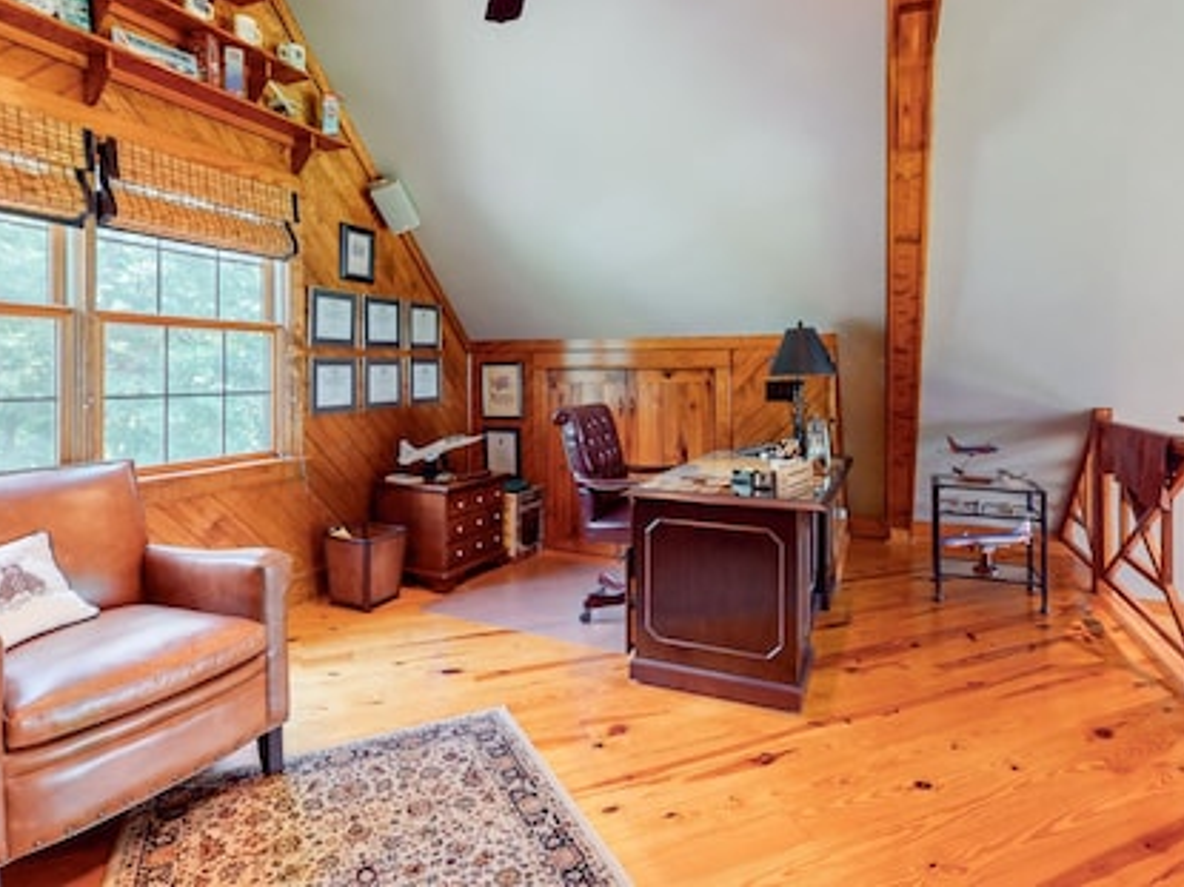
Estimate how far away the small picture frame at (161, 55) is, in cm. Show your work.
Endpoints: (110, 32), (201, 70)
Real span ≈ 42.5 cm
Span in the image = √((201 - 110)² + (70 - 32)²) = 99 px
Focal length ≈ 700 px
Depth = focal length · real span / span in the image = 700 · 42.5 / 99 = 300.5 cm
